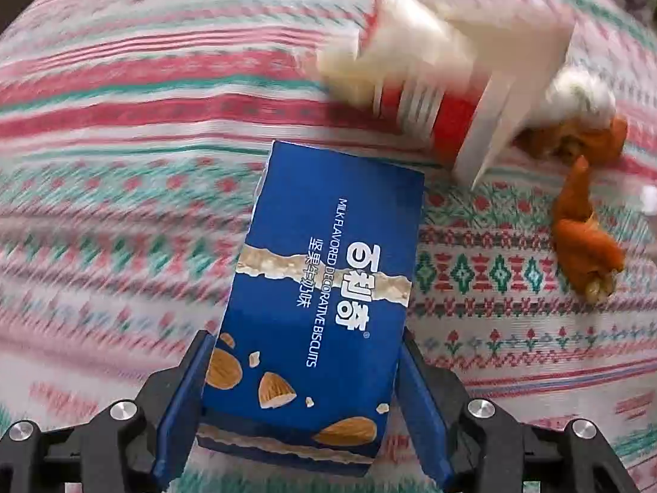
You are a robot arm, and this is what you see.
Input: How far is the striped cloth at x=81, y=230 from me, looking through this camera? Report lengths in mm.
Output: Approximately 141 mm.
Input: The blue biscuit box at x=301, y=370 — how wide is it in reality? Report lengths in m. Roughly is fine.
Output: Approximately 0.05 m.
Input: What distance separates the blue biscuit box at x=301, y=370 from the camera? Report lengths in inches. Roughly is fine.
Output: Approximately 4 in.
